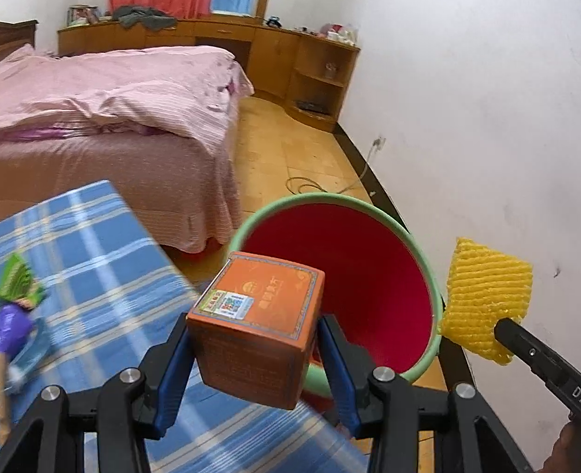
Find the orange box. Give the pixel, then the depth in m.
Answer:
[260,325], 0.094 m

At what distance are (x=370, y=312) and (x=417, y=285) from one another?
0.104 meters

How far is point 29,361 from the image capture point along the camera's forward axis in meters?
0.137

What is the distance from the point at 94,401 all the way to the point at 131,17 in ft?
11.064

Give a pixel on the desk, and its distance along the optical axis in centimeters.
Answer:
[88,265], 23.2 centimeters

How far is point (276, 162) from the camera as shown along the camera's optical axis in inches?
67.65

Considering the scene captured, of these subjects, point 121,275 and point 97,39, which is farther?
point 97,39

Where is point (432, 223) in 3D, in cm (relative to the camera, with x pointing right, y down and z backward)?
(62.0, -6.0, -114.1)

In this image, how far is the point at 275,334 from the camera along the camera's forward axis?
9.2cm

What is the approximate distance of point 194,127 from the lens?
2.200 feet

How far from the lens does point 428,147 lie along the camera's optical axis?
118.9 cm

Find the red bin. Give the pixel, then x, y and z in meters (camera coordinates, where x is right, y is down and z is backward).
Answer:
(339, 284), at (0.074, 0.071, -0.425)

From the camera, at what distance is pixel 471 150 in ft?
3.018

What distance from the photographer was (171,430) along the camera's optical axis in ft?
0.500

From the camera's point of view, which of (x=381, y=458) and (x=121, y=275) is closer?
(x=381, y=458)

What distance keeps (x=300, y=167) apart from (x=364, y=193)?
1.393 feet

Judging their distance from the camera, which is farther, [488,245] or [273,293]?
[488,245]

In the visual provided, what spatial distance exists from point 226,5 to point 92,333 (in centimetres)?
364.0

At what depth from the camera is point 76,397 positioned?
5.8cm

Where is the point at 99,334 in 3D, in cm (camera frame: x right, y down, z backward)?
(-15.5, 8.0, -18.7)
